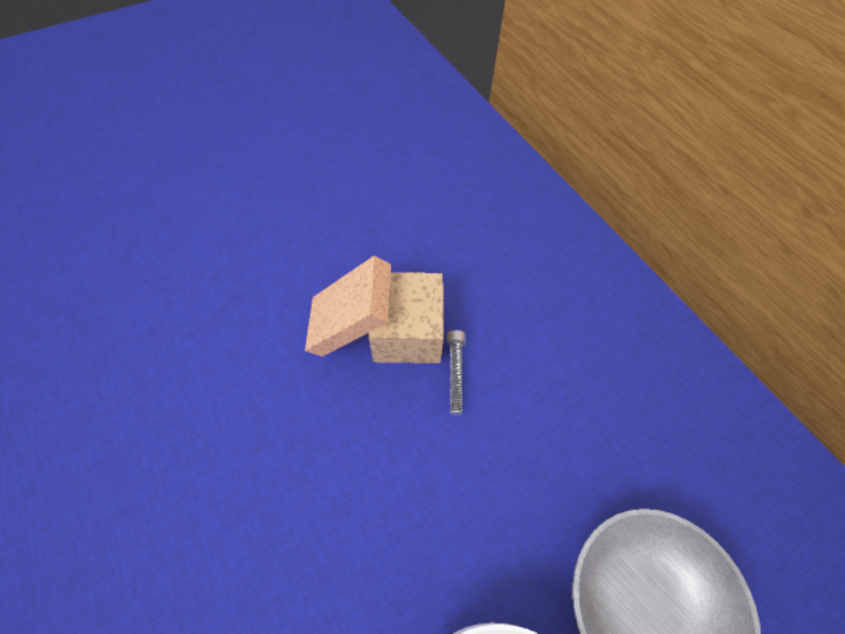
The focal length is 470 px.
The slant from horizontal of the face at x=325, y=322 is 47 degrees.
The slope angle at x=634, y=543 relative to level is 36 degrees.
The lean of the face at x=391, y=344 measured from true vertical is 1 degree.
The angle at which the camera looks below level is 61 degrees.
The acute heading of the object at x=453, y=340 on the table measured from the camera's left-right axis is 88 degrees.
